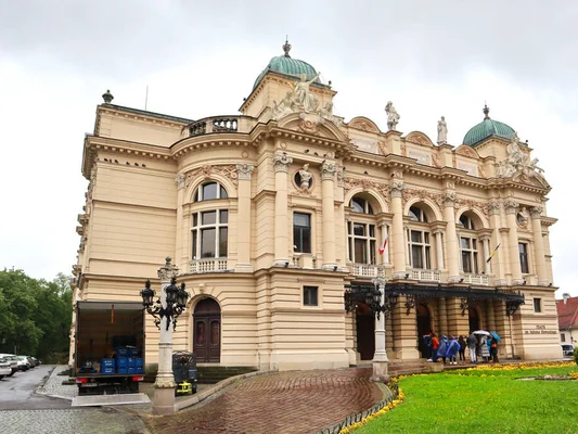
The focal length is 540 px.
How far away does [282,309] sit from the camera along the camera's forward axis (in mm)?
27111

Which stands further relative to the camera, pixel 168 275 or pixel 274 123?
pixel 274 123

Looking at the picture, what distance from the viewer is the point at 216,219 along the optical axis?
3005 cm

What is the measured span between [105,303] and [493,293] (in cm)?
2336

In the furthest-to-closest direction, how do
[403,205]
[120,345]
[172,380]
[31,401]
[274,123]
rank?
[403,205], [274,123], [120,345], [31,401], [172,380]

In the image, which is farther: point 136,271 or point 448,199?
point 448,199

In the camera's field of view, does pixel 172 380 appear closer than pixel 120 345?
Yes

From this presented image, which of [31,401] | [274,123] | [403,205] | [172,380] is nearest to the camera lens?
[172,380]

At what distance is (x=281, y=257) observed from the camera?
2782 cm

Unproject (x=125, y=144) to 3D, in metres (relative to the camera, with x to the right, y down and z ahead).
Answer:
(-9.38, -4.14, 31.18)

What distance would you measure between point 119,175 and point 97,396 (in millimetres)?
14739

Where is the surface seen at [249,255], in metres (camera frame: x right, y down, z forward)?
(-2.12, 2.10, 29.47)

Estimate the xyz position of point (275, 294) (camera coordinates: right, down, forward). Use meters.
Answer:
(-0.65, 3.90, 27.21)

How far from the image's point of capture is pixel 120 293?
29.8 meters

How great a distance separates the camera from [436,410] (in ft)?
37.7

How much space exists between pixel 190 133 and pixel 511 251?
76.5 feet

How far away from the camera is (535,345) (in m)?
36.5

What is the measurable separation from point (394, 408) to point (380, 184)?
22.6 metres

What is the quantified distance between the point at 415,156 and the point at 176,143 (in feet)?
52.0

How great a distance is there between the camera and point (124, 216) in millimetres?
30808

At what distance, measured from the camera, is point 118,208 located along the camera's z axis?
101 feet

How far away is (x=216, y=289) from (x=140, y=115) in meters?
11.8

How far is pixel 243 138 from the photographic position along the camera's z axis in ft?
99.5
